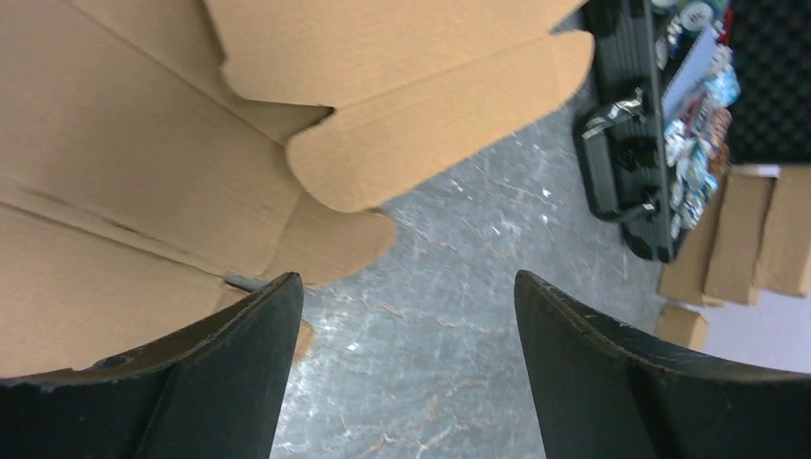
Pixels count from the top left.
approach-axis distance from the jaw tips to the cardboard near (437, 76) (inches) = 5
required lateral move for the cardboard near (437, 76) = right
